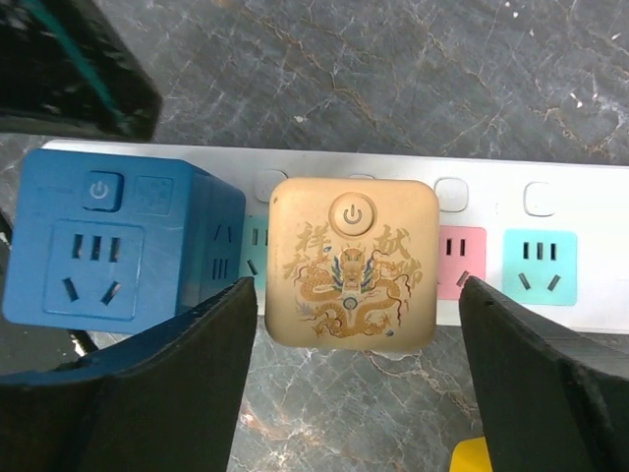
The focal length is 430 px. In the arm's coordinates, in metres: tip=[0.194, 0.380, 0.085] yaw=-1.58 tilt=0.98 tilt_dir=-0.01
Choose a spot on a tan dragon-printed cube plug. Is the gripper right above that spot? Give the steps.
Tan dragon-printed cube plug: at (351, 261)
Where the gripper would land: (358, 285)
Gap right in the picture ~ -0.001 m
Gap up in the picture ~ 0.008 m
Picture right, in the arm's axes = (cos(yaw), sin(yaw)) = (cos(-1.58), sin(-1.58)) = (-0.009, -1.000)
Picture up, in the arm's axes = (-sin(yaw), cos(yaw)) = (1.000, -0.009)
Move = gap right * picture right + gap up * picture up = -0.001 * (-0.009, -1.000) + 0.008 * (1.000, -0.009) = (0.008, 0.001) m
Target = tip + move = (0.194, 0.380) + (0.008, 0.001) = (0.202, 0.381) m
Distance to move = sqrt(0.008**2 + 0.001**2) = 0.008 m
Lined up (within 0.02 m)? 0.008 < 0.02, so yes
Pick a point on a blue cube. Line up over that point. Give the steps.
Blue cube: at (95, 251)
Where the gripper would land: (358, 285)
Gap right in the picture ~ -0.085 m
Gap up in the picture ~ 0.011 m
Picture right, in the arm's axes = (cos(yaw), sin(yaw)) = (cos(-1.58), sin(-1.58)) = (-0.009, -1.000)
Picture up, in the arm's axes = (-sin(yaw), cos(yaw)) = (1.000, -0.009)
Move = gap right * picture right + gap up * picture up = -0.085 * (-0.009, -1.000) + 0.011 * (1.000, -0.009) = (0.012, 0.085) m
Target = tip + move = (0.194, 0.380) + (0.012, 0.085) = (0.206, 0.465) m
Distance to move = sqrt(0.012**2 + 0.085**2) = 0.086 m
Already lined up (within 0.02 m)? 0.086 >= 0.02, so no
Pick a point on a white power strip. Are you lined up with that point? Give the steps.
White power strip: at (597, 226)
Where the gripper would land: (358, 285)
Gap right in the picture ~ 0.110 m
Gap up in the picture ~ 0.025 m
Picture right, in the arm's axes = (cos(yaw), sin(yaw)) = (cos(-1.58), sin(-1.58)) = (-0.009, -1.000)
Picture up, in the arm's axes = (-sin(yaw), cos(yaw)) = (1.000, -0.009)
Move = gap right * picture right + gap up * picture up = 0.110 * (-0.009, -1.000) + 0.025 * (1.000, -0.009) = (0.024, -0.110) m
Target = tip + move = (0.194, 0.380) + (0.024, -0.110) = (0.218, 0.270) m
Distance to move = sqrt(0.024**2 + (-0.110)**2) = 0.113 m
Lined up (within 0.02 m)? 0.113 >= 0.02, so no
